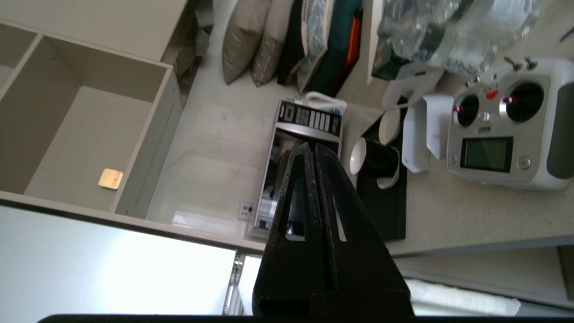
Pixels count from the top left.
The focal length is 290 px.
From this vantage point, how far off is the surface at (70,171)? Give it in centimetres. 130.7cm
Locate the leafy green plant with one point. Not visible
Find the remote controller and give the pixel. (506,130)
